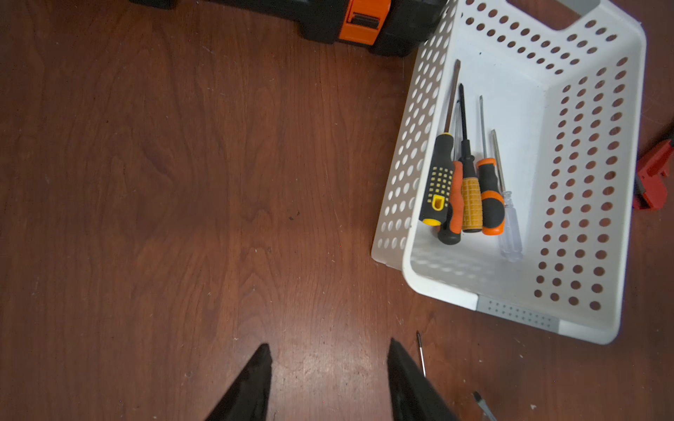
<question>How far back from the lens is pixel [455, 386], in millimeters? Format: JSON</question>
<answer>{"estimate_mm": 255}</answer>
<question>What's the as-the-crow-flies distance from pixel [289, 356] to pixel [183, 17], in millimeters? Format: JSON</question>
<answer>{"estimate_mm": 314}</answer>
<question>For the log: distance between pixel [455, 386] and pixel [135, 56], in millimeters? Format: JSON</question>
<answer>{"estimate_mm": 436}</answer>
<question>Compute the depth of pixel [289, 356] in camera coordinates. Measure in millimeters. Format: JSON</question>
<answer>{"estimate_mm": 221}</answer>
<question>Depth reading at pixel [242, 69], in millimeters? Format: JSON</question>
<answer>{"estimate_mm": 231}</answer>
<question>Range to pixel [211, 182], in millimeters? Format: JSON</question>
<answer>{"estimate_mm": 217}</answer>
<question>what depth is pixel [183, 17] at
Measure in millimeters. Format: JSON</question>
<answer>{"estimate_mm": 222}</answer>
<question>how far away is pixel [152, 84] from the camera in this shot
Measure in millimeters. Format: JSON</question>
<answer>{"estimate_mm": 212}</answer>
